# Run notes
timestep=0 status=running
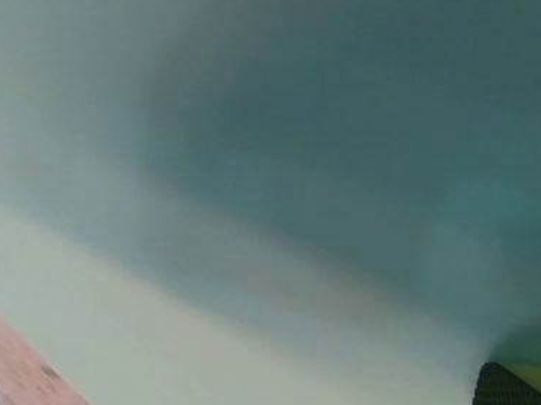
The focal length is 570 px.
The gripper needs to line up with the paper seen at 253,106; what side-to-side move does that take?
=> right by 0.3 cm
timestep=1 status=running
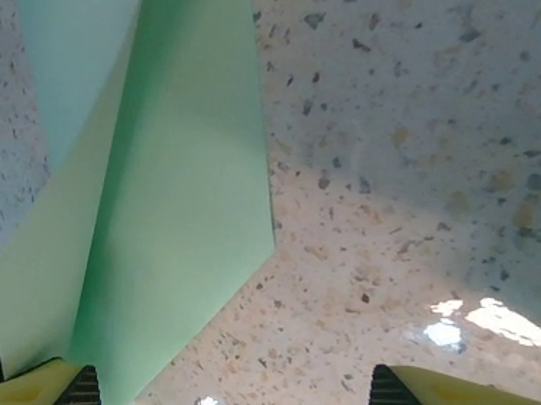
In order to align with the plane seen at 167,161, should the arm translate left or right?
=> left
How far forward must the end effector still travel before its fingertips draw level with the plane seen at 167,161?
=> 7.6 cm
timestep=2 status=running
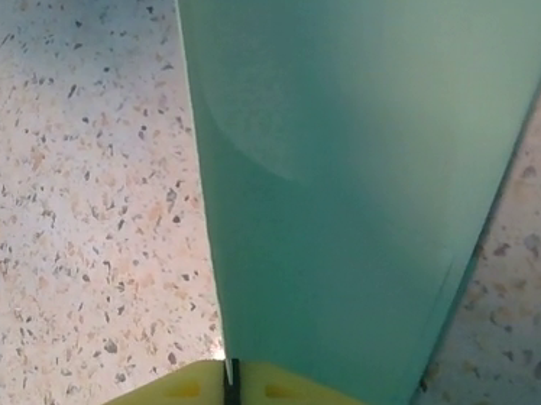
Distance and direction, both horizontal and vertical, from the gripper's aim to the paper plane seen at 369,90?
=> right by 2.7 cm; up by 3.8 cm
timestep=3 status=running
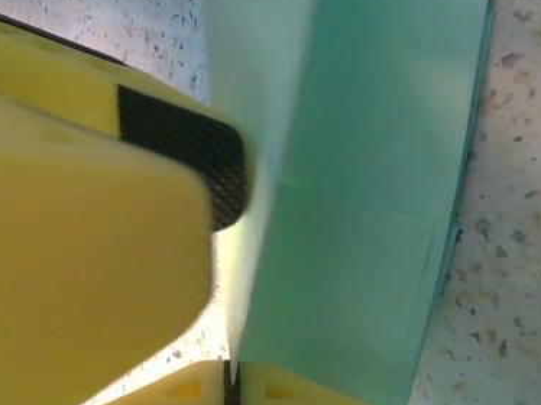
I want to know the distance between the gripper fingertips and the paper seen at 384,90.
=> 6.2 cm
